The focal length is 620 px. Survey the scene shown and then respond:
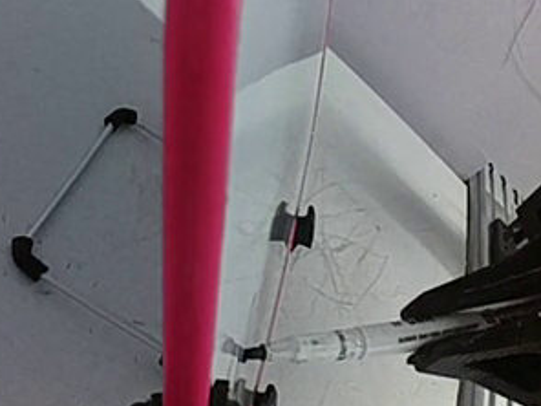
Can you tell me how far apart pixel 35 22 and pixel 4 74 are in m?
0.065

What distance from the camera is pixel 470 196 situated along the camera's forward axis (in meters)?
0.766

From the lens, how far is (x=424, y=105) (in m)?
0.766

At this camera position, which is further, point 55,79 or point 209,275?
point 55,79

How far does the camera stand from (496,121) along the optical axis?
755 millimetres

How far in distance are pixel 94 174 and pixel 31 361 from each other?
0.136 m

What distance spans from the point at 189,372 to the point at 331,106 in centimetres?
59.1

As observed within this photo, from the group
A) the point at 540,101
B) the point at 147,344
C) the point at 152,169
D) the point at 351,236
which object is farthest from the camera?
the point at 540,101

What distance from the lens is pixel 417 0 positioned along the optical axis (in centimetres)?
69.8

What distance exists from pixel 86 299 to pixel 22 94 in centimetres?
14.3

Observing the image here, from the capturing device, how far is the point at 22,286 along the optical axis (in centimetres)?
31.0

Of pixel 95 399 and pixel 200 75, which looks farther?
pixel 95 399

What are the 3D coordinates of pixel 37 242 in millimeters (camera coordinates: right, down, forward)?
(-128, 24, 330)

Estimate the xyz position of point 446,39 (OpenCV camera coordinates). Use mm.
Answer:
(216, -190, 715)

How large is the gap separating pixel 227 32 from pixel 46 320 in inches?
11.46

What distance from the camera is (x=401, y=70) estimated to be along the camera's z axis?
0.751m

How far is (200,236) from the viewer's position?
0.210 feet

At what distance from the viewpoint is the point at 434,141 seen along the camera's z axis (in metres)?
0.792

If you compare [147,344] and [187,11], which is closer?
[187,11]

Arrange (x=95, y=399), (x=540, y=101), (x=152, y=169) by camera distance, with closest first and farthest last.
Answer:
(x=95, y=399), (x=152, y=169), (x=540, y=101)

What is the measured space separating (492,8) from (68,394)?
617 mm

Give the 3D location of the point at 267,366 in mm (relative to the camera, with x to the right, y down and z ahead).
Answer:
(0, 106, 395)

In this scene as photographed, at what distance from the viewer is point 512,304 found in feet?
0.635
